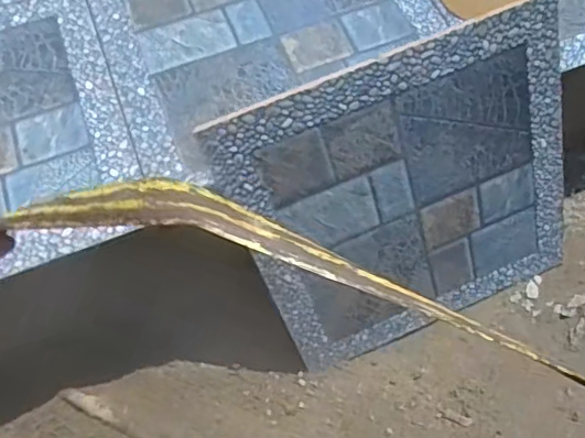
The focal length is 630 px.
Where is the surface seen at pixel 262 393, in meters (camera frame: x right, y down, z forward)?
(-0.028, 0.174, 0.621)

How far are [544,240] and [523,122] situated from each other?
14.7cm

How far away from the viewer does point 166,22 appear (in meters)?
0.610

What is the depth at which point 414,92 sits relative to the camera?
0.485 m

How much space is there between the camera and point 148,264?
66.6 centimetres

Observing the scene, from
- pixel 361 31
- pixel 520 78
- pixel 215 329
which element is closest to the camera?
pixel 520 78

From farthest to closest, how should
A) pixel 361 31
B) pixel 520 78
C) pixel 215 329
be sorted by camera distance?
pixel 215 329
pixel 361 31
pixel 520 78

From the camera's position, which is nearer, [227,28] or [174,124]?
[174,124]

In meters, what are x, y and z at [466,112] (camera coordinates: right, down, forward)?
(0.144, -0.087, 0.505)

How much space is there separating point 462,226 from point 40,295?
1.325 ft

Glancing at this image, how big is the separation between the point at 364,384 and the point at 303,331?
8.6 cm

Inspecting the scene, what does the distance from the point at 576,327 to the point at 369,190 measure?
0.271 metres

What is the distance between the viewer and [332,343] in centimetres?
61.2

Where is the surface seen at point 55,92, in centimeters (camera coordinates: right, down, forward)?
(-20.2, -10.8, 57.9)

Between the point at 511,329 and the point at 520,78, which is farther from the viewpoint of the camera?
the point at 511,329

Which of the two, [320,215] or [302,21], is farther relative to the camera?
[302,21]

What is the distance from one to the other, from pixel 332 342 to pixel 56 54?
367 millimetres

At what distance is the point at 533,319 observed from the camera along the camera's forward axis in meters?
0.617

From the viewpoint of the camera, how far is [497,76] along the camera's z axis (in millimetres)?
494

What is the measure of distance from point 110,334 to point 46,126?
0.715 ft

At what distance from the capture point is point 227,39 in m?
0.590

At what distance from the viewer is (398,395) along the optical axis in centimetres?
60.4

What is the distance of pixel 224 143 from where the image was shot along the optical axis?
46.7cm
